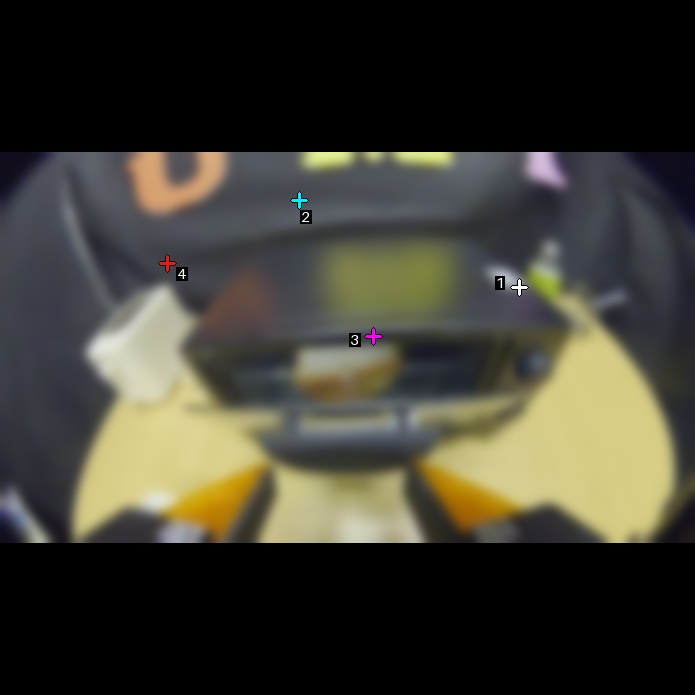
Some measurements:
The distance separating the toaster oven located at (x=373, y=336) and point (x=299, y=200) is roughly 55.0 cm.
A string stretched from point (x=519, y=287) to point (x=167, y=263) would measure 77.9 cm.
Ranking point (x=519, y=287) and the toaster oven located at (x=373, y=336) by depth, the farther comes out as point (x=519, y=287).
